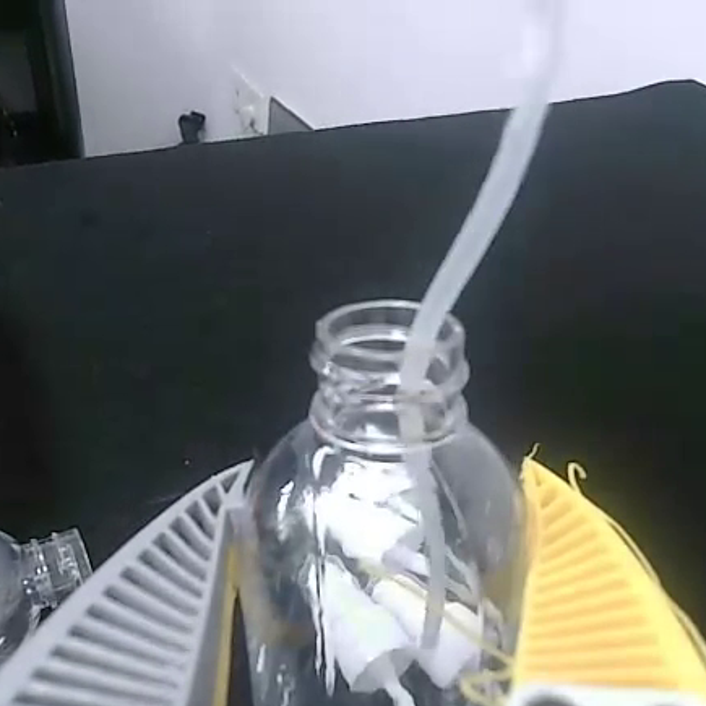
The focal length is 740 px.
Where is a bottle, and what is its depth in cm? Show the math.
Location: (357, 697)
Endpoints: (241, 539), (525, 539)
Apparent span = 525 − 241 = 284 px
True span ≈ 4.3 cm
Depth = focal length × true span / apparent span = 740 × 4.3 / 284 = 11.2 cm
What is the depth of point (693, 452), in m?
0.342
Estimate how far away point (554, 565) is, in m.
0.105
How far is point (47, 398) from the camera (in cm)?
31.9
